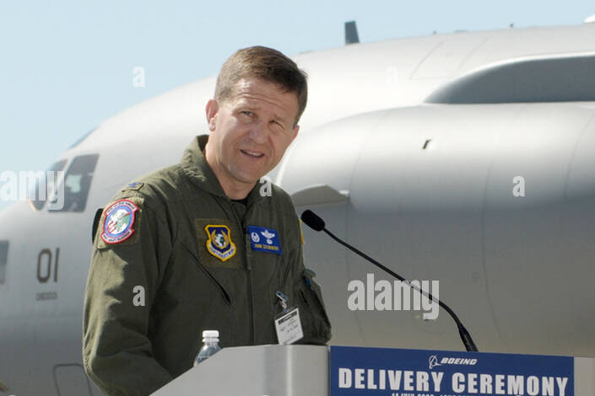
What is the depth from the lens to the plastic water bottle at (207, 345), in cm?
436.7
